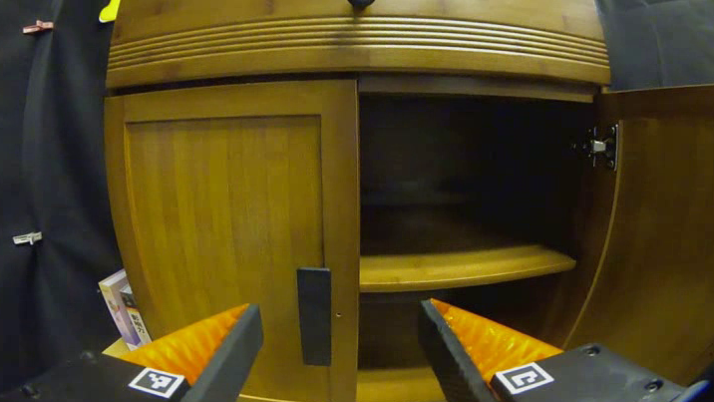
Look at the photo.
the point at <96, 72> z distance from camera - 57cm
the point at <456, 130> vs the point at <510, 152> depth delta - 13cm
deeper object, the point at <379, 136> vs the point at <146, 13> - the point at <379, 136>
